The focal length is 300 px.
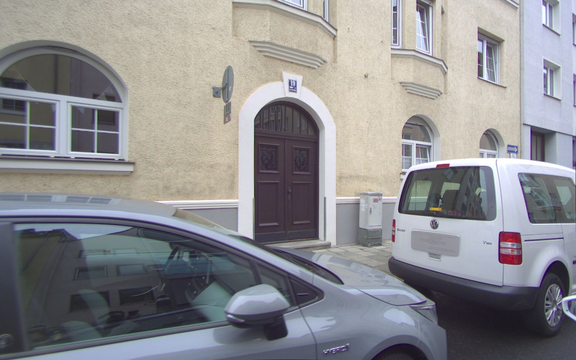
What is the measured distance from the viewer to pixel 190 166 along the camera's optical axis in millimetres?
5141

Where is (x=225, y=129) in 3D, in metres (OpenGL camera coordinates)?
(-1.20, 0.93, -5.49)

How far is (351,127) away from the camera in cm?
707

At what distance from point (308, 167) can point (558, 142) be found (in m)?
13.3

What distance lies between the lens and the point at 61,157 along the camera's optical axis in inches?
173

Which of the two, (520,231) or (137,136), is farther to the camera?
(137,136)

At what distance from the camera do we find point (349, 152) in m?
7.00

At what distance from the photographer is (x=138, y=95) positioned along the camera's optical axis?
4745 mm

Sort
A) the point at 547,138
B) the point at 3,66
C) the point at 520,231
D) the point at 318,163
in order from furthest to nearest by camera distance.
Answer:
1. the point at 547,138
2. the point at 318,163
3. the point at 3,66
4. the point at 520,231

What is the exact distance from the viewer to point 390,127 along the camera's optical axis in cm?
777

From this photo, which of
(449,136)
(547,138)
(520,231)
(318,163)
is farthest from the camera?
(547,138)

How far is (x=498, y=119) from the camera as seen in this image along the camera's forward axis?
10.7 meters

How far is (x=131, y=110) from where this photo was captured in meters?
4.72

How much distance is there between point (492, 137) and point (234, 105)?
32.9ft

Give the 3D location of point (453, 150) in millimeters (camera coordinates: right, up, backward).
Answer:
(5099, 942, -9226)

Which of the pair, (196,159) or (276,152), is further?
(276,152)

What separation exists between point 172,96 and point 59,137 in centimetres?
176

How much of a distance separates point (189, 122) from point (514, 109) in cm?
1212

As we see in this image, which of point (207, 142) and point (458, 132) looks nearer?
point (207, 142)

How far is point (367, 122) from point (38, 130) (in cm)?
921

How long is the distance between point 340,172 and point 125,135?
14.5 ft

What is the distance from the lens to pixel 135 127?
475 centimetres

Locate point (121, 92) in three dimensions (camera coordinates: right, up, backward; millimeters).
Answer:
(-2770, 1408, -4841)
